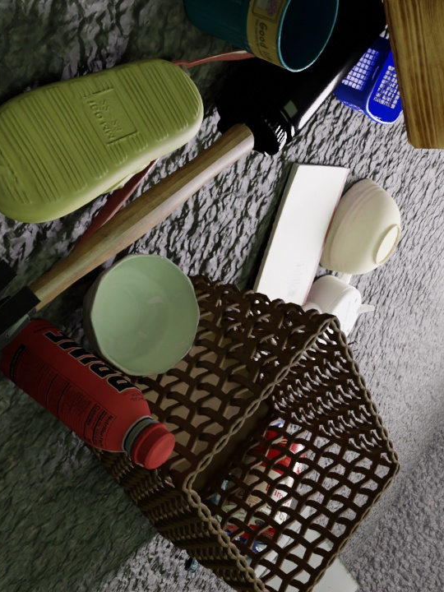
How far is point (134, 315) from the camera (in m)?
0.703
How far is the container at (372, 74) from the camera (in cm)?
91.9
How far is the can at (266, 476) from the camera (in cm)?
97.3
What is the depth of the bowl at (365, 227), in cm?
113.0
